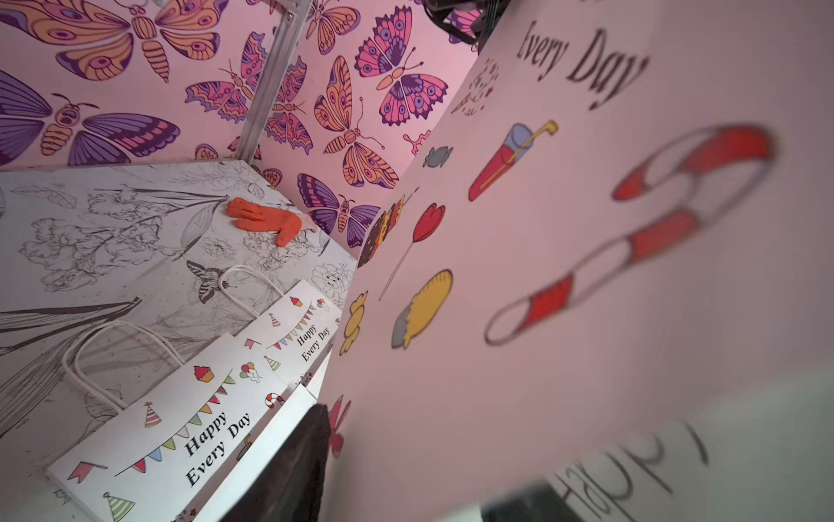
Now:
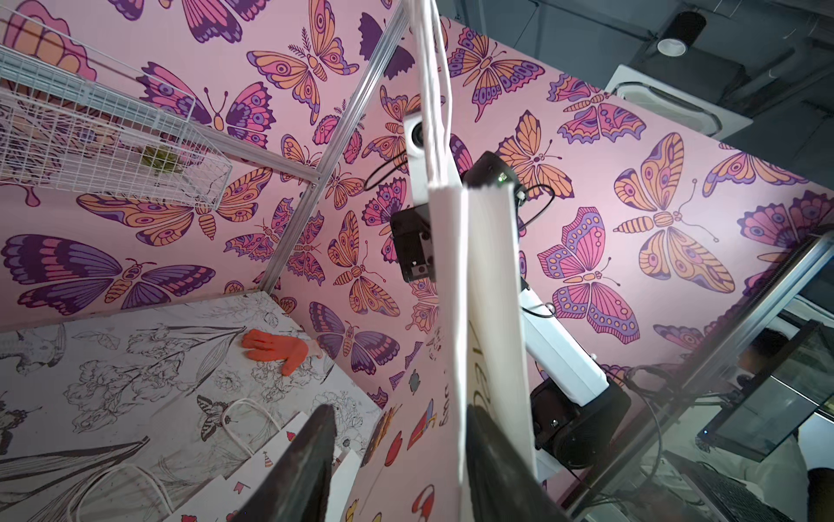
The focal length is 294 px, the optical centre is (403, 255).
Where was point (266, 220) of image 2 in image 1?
[233, 63]
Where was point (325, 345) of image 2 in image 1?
[319, 221]
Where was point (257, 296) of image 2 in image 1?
[235, 165]
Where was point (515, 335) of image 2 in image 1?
moved
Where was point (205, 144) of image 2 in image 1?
out of view
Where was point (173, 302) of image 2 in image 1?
[134, 162]
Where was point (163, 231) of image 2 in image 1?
[96, 58]
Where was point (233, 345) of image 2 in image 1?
[217, 213]
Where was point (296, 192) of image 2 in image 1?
[267, 25]
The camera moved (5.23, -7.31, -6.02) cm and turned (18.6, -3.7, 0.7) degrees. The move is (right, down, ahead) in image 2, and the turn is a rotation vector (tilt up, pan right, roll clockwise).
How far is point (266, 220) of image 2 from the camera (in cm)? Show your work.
In image 1: (233, 63)
Lens distortion: small, but non-square pixels can throw off triangulation
Depth by eye ≈ 84.8 cm
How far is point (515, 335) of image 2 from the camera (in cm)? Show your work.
In image 1: it moved, so can't triangulate
Depth by eye ≈ 8.2 cm
